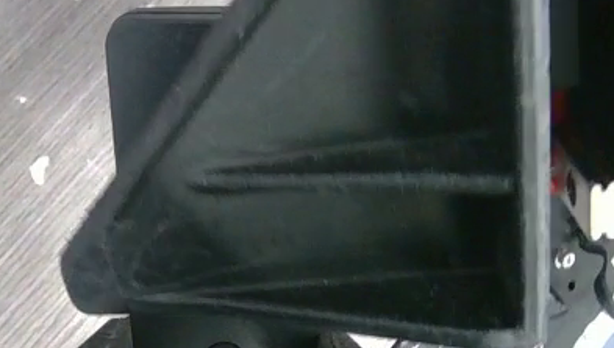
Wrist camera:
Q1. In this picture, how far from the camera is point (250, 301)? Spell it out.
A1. eleven centimetres

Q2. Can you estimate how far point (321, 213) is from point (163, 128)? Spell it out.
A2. three centimetres

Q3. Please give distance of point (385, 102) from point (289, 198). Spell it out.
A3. two centimetres

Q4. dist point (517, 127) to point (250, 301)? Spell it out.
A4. five centimetres

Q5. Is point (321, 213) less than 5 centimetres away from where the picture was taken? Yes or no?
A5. no

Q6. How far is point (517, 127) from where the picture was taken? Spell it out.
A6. eight centimetres

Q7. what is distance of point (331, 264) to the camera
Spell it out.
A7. eleven centimetres

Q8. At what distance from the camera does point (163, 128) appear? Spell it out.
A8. ten centimetres

